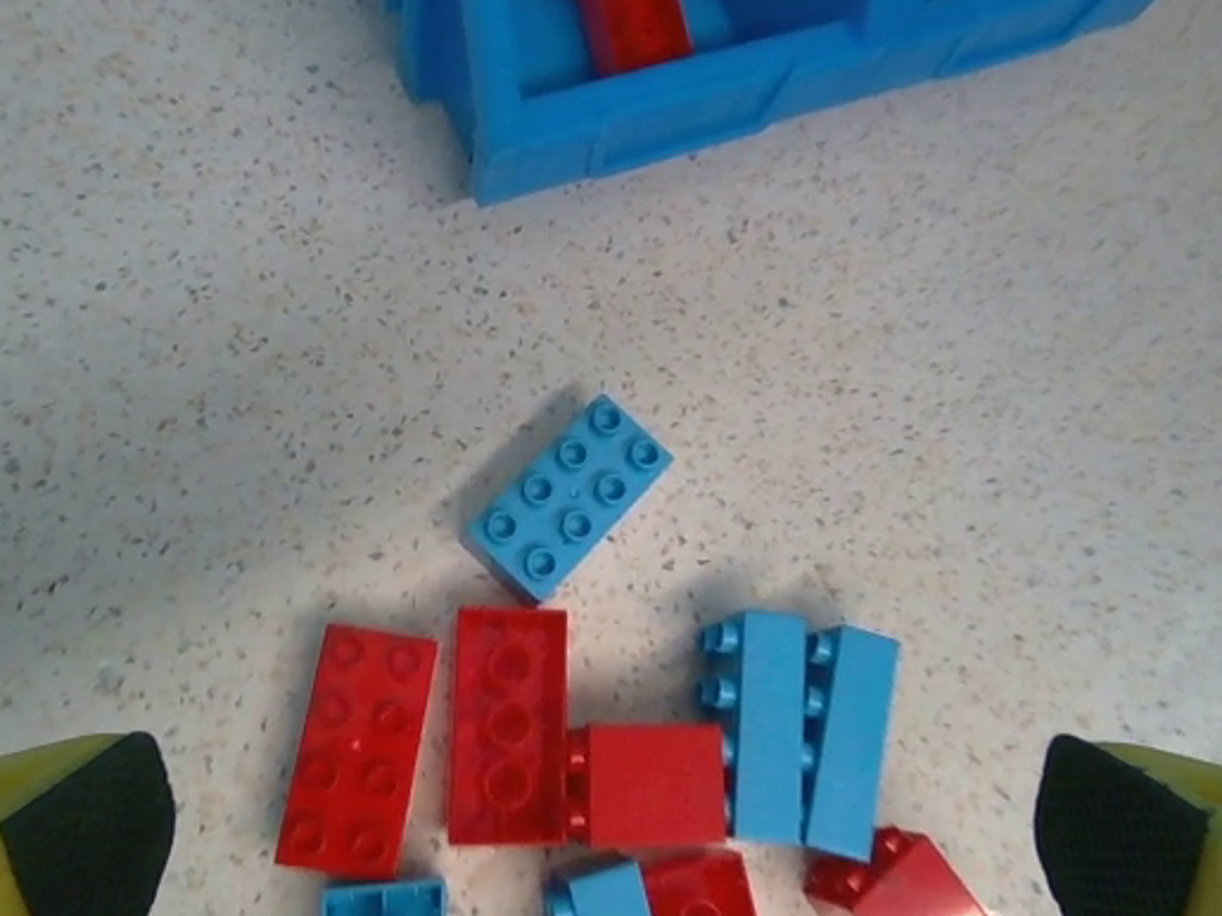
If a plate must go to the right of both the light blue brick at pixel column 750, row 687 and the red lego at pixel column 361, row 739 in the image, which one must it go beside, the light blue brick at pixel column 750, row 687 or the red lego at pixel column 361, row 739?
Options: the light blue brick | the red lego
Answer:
the light blue brick
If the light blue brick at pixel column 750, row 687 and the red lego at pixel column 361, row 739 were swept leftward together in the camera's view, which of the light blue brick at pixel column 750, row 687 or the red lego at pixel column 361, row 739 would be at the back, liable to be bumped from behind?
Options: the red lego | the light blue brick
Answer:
the light blue brick
